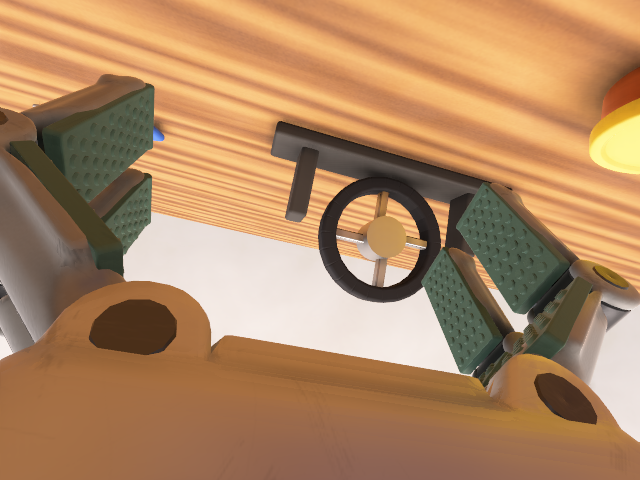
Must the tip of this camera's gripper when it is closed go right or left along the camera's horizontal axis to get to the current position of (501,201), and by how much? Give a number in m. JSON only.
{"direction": "right", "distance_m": 0.062}

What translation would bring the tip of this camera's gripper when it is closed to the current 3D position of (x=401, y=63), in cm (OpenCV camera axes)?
(4.8, -8.3, 6.4)

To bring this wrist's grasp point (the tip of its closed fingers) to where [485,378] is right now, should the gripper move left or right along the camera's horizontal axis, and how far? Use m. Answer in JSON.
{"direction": "right", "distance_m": 0.046}

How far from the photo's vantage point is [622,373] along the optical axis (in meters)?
1.429

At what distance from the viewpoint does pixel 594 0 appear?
0.455 feet

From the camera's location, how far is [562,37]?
0.158m

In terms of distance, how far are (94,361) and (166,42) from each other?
0.234 m

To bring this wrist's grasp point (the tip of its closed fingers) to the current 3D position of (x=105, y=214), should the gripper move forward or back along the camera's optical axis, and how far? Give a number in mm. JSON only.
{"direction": "back", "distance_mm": 31}

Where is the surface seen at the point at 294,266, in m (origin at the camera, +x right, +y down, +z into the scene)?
(-0.099, 0.103, 1.346)

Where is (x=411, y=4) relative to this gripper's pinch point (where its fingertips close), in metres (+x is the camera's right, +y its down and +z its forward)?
(0.044, -0.091, 0.027)

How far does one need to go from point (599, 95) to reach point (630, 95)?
0.026 m

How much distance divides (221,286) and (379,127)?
3.681 feet

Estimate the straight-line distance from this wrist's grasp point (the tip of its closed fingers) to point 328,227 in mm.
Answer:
161

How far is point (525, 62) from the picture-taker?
175 millimetres

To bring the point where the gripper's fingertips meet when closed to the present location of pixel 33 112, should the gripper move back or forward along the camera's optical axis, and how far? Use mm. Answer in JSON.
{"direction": "back", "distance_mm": 58}

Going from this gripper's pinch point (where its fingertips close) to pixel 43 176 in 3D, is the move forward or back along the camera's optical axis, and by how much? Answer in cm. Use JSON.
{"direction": "back", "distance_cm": 7.3}

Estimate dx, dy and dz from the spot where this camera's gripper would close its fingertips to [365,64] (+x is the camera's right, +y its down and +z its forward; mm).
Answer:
(29, -86, 70)

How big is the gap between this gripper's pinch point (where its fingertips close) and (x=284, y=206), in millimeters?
405

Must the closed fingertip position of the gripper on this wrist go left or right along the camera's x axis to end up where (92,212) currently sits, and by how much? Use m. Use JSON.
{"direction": "left", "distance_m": 0.031}

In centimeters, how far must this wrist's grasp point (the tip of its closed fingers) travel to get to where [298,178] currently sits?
15.9
